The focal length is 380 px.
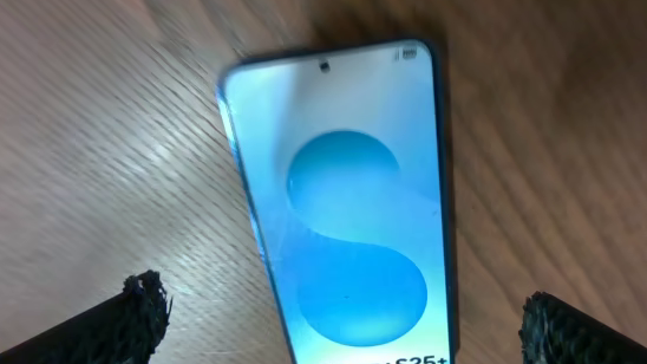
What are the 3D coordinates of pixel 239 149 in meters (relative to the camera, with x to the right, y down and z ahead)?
(-0.030, -0.012, 0.140)

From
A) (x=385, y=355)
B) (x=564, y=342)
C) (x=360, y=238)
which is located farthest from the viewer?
(x=385, y=355)

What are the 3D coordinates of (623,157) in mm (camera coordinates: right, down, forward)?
(119, -10, 144)

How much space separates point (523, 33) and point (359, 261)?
0.343ft

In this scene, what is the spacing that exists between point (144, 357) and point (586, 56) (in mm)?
169

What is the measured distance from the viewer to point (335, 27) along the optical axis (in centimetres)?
13.0

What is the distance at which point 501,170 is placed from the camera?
148 mm

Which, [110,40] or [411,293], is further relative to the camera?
[411,293]

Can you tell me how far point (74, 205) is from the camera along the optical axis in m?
0.16

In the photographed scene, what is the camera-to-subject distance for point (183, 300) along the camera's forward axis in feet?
0.59

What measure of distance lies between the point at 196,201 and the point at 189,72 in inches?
2.01

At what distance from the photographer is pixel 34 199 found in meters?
0.16

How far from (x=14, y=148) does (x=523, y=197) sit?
201 mm

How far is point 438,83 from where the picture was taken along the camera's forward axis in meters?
0.13

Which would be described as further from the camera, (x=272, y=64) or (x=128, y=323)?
(x=272, y=64)

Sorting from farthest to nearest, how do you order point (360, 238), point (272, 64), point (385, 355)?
point (385, 355) → point (360, 238) → point (272, 64)

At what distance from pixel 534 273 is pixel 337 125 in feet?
0.37

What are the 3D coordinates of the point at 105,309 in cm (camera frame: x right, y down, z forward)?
(-4.9, 2.9, 8.9)

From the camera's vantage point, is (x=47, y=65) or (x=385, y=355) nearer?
(x=47, y=65)

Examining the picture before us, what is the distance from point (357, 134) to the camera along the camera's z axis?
0.14 metres

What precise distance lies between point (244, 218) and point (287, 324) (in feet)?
0.17

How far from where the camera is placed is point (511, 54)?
0.13m

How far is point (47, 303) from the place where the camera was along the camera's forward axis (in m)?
0.18
